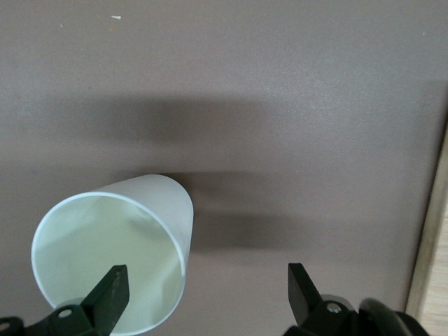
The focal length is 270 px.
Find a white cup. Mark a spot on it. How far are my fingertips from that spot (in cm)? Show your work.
Where the fingertips would meet: at (207, 267), depth ~ 16.4 cm
White cup: at (134, 222), depth ~ 20.9 cm
Forward = object depth - fingertip depth = 20.9 - 16.4 = 4.5 cm
Right of the fingertips ~ -5.9 cm
Down from the fingertips ~ -1.9 cm
Straight-line distance = sqrt(forward**2 + right**2 + down**2) = sqrt(4.5**2 + (-5.9)**2 + (-1.9)**2) = 7.7 cm
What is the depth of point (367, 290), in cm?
21.0
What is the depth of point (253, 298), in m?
0.217
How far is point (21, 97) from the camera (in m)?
0.195
